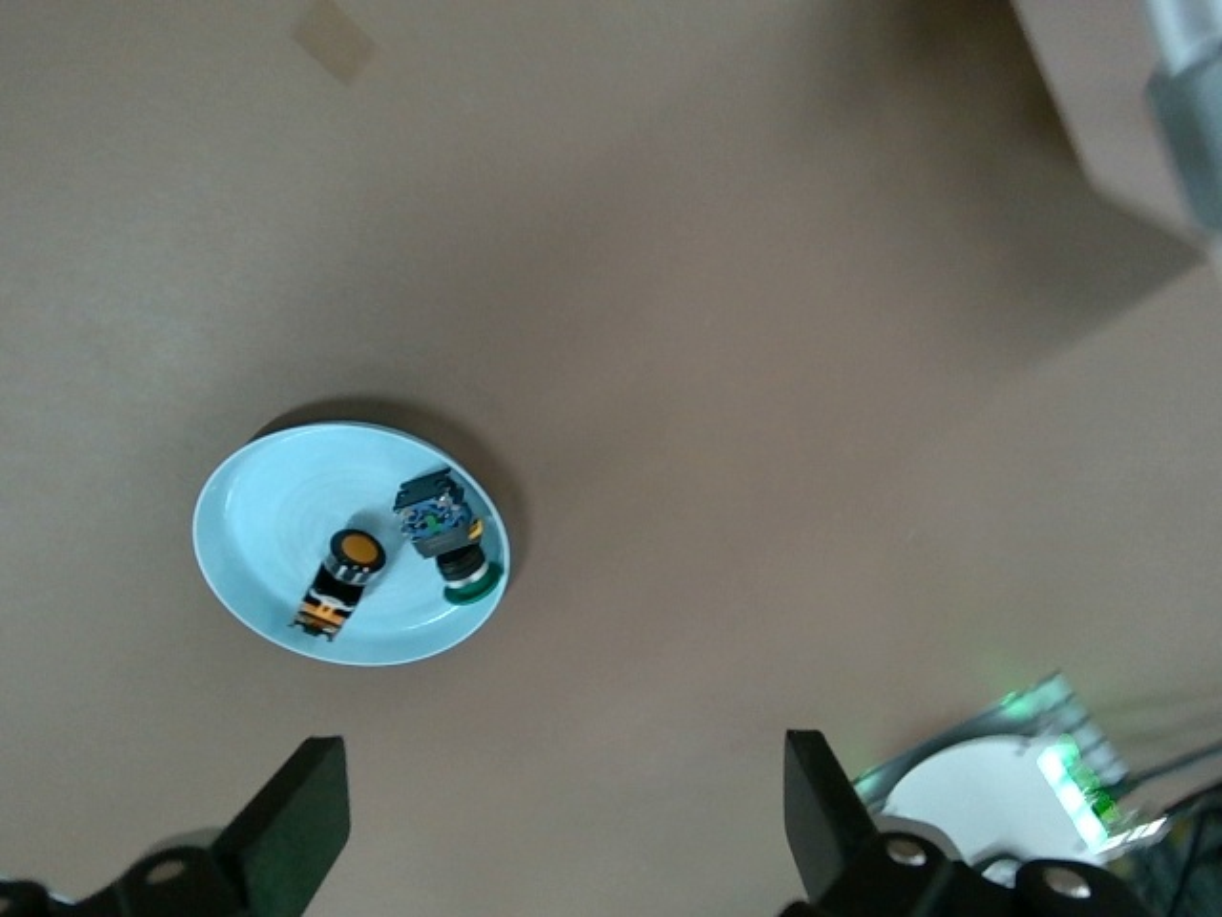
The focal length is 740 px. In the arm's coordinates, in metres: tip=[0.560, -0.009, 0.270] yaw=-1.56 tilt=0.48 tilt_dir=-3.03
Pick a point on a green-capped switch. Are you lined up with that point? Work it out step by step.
Green-capped switch: pixel (451, 541)
Spot straight below the gripper: (567, 310)
Error right in the picture ≈ -0.074 m
Error up in the picture ≈ -0.126 m
Picture right, in the arm's axes = (cos(yaw), sin(yaw)) = (cos(-1.56), sin(-1.56)) = (0.011, -1.000)
Picture up, in the arm's axes = (-sin(yaw), cos(yaw)) = (1.000, 0.011)
Move = error right · picture right + error up · picture up = -0.074 · (0.011, -1.000) + (-0.126) · (1.000, 0.011) = (-0.127, 0.073) m
New position = tip + move = (0.560, -0.009) + (-0.127, 0.073) = (0.433, 0.064) m
Distance to move = √((-0.127)² + 0.073²) = 0.146 m
Lined up (within 0.02 m)? 0.146 ≥ 0.02, so no
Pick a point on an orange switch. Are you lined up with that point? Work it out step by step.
Orange switch: pixel (340, 577)
Spot straight below the gripper: (567, 310)
Error right in the picture ≈ -0.141 m
Error up in the picture ≈ -0.143 m
Picture right, in the arm's axes = (cos(yaw), sin(yaw)) = (cos(-1.56), sin(-1.56)) = (0.011, -1.000)
Picture up, in the arm's axes = (-sin(yaw), cos(yaw)) = (1.000, 0.011)
Move = error right · picture right + error up · picture up = -0.141 · (0.011, -1.000) + (-0.143) · (1.000, 0.011) = (-0.145, 0.139) m
New position = tip + move = (0.560, -0.009) + (-0.145, 0.139) = (0.415, 0.130) m
Distance to move = √((-0.145)² + 0.139²) = 0.201 m
Lined up (within 0.02 m)? 0.201 ≥ 0.02, so no
